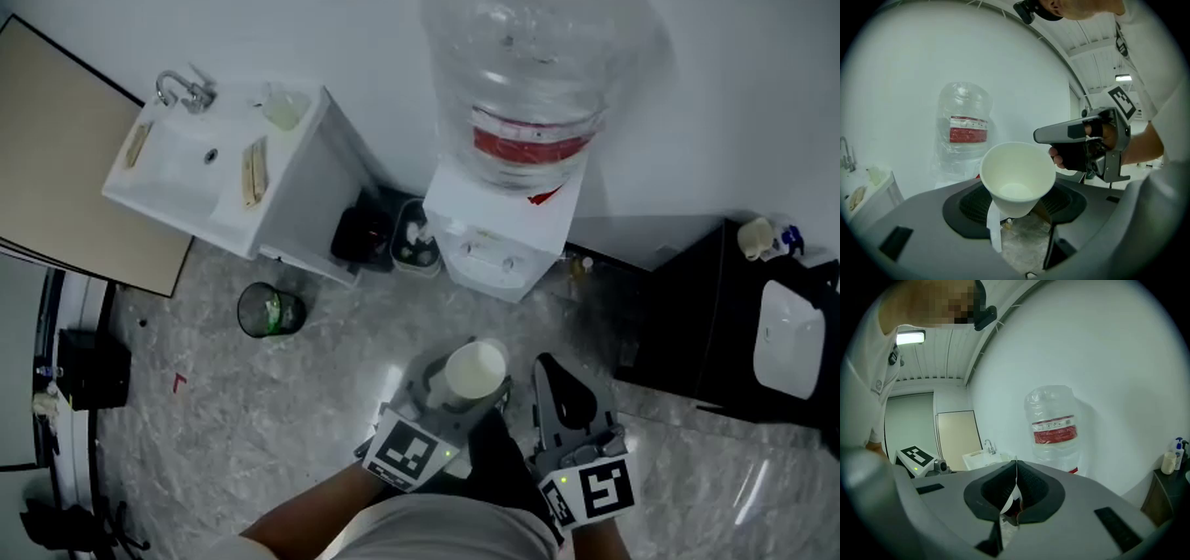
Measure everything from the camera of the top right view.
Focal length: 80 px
Is the white paper cup at pixel (1017, 175) nearer to the camera than point (990, 131), or the other way round? Answer in a sentence. Answer: Of point (990, 131) and the white paper cup at pixel (1017, 175), the shallower in depth is the white paper cup at pixel (1017, 175).
I want to know how far point (984, 125) is from the camera. Report lengths in mm. Answer in a sentence. Answer: The range from the camera to point (984, 125) is 351 millimeters.
Taking point (960, 171) as the reference, how far behind it is point (997, 99) in depth, in mm? Answer in a sentence. Answer: Along the optical axis, point (997, 99) is offset behind point (960, 171) by 319 millimeters.
distance camera point (1063, 102)
Report lengths in mm. Answer in a sentence. Answer: The depth of point (1063, 102) is 1219 millimeters.
Say the depth of point (950, 181). Report lengths in mm. Answer in a sentence. Answer: The z-distance from the camera to point (950, 181) is 287 millimeters.
Point (949, 80) — depth, in mm? Answer in a sentence. Answer: The photo places point (949, 80) at a depth of 378 millimeters.
